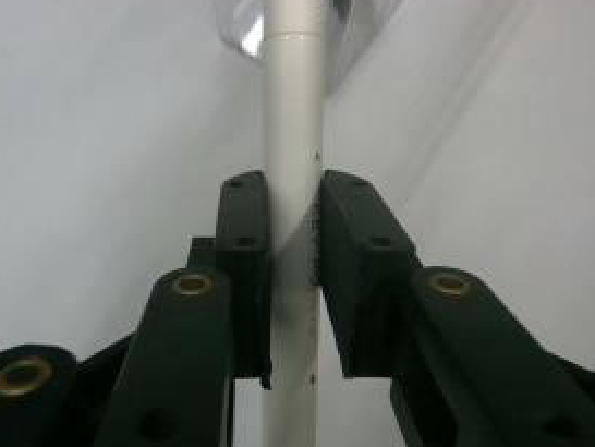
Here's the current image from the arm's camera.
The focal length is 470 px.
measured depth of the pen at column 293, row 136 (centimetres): 9.4
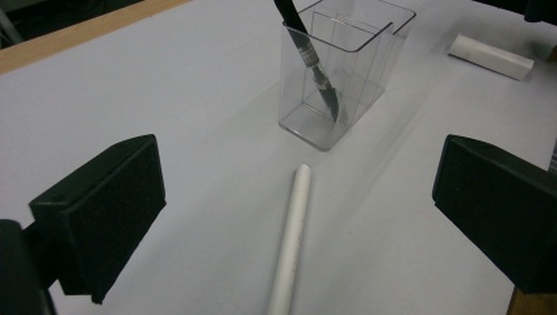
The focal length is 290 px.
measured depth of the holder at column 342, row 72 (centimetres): 20.1
